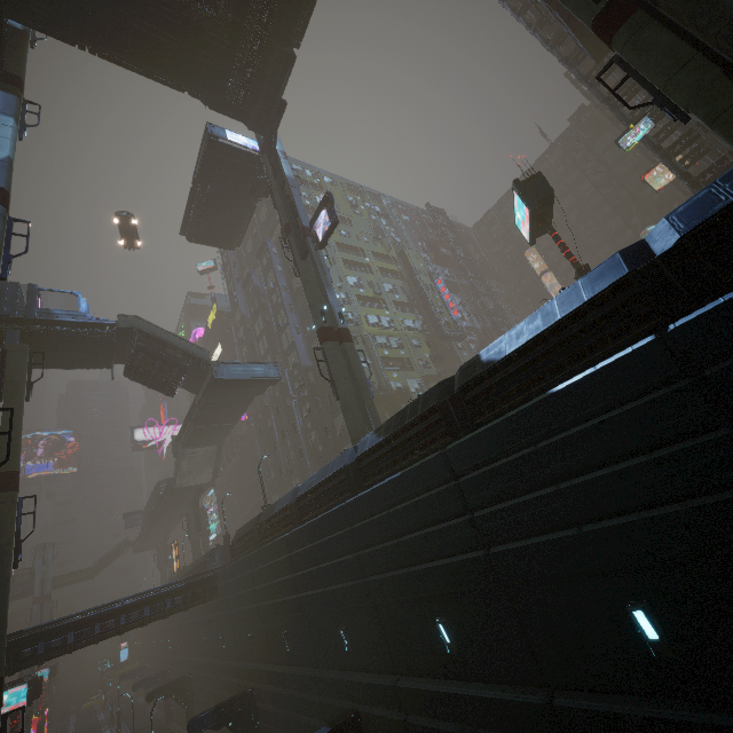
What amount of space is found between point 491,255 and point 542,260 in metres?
11.2

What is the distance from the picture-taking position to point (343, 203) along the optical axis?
5500 centimetres

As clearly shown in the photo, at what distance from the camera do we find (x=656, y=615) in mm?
6926

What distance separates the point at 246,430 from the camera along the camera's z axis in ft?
183

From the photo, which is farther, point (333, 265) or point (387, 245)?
point (387, 245)

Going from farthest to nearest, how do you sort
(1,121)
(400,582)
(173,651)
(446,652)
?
(173,651) > (1,121) > (400,582) > (446,652)

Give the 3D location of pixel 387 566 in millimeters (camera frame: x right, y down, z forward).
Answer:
(729, 6880, 12617)

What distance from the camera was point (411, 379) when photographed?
42.1 m

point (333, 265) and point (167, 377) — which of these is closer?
point (167, 377)

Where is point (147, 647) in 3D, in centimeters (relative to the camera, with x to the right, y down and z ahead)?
(-3400, 4359, 5681)

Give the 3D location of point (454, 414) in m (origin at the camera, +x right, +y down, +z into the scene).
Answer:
(2.62, 1.42, 10.97)

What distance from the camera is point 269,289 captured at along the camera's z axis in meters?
44.0

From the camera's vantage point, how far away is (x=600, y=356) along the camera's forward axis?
8.20m

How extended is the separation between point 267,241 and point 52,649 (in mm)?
40964

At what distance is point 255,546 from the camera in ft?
75.7

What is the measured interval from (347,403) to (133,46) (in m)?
25.9

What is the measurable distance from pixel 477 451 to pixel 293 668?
1707 centimetres

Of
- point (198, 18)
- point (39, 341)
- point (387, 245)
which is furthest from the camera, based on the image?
point (387, 245)

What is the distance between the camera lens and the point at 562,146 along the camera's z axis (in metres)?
65.6

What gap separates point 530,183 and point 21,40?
97.9 ft

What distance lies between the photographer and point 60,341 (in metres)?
25.9

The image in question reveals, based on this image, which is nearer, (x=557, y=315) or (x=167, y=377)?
(x=557, y=315)

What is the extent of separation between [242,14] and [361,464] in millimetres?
28479
